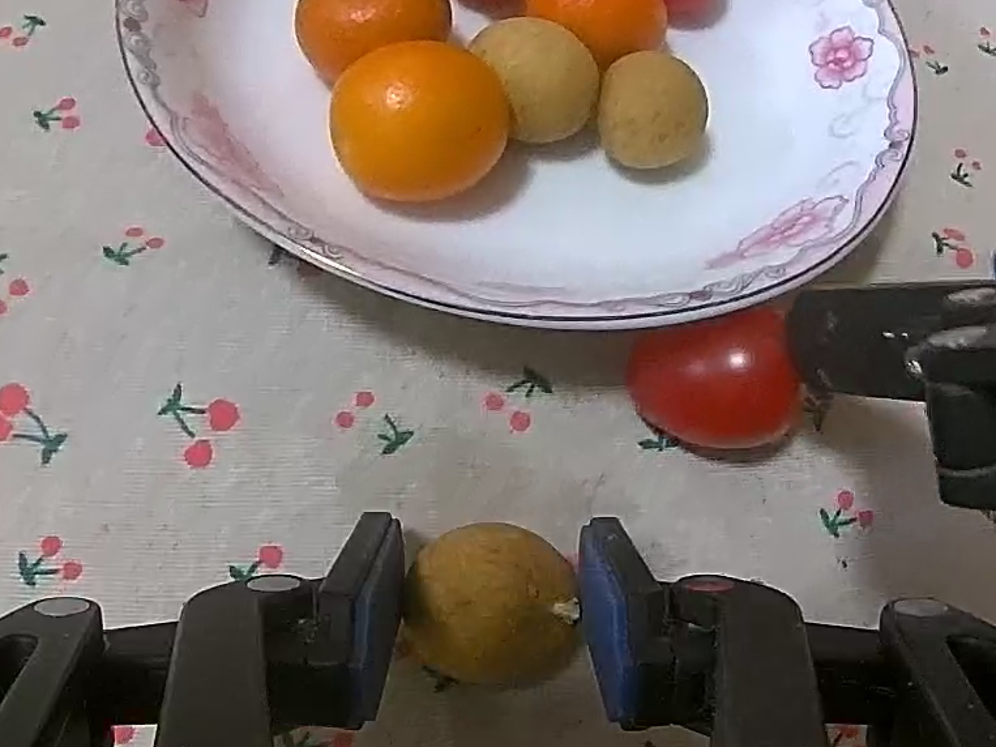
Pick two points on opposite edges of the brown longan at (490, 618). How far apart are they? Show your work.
Actual size: about 2.6 cm
Opposite edges: (490, 523), (490, 687)
Size in the image = 687 - 523 = 164 px
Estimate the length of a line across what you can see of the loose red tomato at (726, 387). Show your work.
Actual size: about 3.3 cm
Opposite edges: (635, 407), (795, 372)
Size in the image = sqrt((795 - 635)^2 + (407 - 372)^2) = 164 px
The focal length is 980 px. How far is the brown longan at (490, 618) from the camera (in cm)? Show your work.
Distance = focal length * actual size / size in the image = 980 * 2.6 / 164 = 15.5 cm
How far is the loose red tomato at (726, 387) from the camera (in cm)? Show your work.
Distance = focal length * actual size / size in the image = 980 * 3.3 / 164 = 19.7 cm
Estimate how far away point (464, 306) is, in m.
0.164
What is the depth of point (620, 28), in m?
0.217
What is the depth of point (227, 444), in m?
0.182
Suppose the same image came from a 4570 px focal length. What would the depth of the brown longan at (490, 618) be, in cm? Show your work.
Distance = focal length * actual size / size in the image = 4570 * 2.6 / 164 = 72.5 cm
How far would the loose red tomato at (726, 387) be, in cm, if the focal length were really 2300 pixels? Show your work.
Distance = focal length * actual size / size in the image = 2300 * 3.3 / 164 = 46.3 cm
